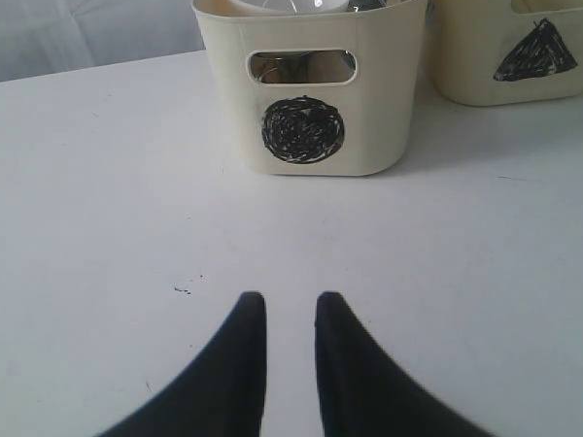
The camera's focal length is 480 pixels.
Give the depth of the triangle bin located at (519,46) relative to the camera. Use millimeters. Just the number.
447
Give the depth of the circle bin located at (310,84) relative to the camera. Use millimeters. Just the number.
362
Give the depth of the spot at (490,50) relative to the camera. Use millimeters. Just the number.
452
